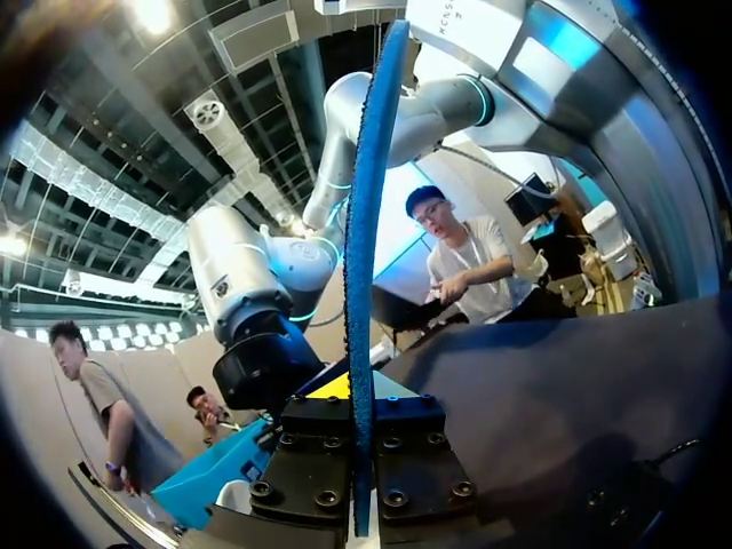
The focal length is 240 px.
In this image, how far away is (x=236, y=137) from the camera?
10.480 feet

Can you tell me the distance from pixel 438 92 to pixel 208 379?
9.047 ft

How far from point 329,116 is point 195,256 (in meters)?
0.321

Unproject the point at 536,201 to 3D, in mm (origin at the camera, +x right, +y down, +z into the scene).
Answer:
(1658, -748, 1801)

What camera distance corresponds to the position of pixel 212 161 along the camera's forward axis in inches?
142.19

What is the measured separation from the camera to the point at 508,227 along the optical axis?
221.5cm

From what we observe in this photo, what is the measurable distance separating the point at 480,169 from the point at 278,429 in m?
2.909

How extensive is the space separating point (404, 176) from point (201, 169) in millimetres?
4121

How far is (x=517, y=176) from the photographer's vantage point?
2247 millimetres

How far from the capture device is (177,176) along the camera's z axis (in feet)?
11.018

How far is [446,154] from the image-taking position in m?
2.338

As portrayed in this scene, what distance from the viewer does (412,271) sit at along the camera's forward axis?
6.938ft

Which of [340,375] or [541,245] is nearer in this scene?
[340,375]

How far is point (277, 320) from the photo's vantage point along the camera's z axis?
8.11 inches

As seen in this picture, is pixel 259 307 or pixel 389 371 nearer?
pixel 259 307

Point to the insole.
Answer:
(366, 263)

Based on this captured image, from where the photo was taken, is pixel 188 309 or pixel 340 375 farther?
pixel 188 309

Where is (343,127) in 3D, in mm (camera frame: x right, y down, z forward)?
(-35, -260, 354)
